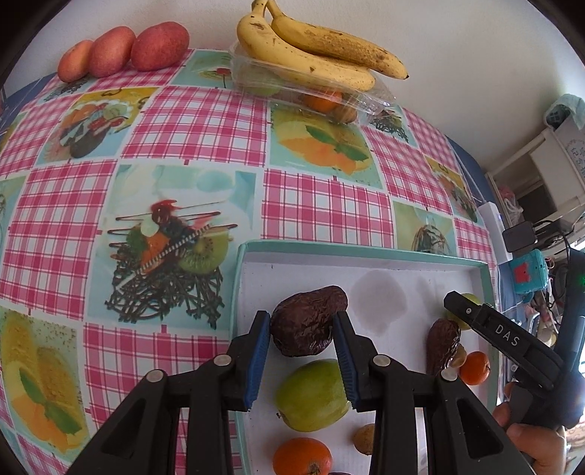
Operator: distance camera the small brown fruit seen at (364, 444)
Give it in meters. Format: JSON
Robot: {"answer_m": 0.096}
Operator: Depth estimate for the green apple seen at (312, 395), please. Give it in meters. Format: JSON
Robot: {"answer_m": 0.089}
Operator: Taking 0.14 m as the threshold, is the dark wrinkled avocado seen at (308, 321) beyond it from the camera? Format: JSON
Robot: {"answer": false}
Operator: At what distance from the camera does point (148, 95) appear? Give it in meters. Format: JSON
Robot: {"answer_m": 0.166}
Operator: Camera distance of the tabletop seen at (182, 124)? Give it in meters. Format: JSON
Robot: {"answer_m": 0.161}
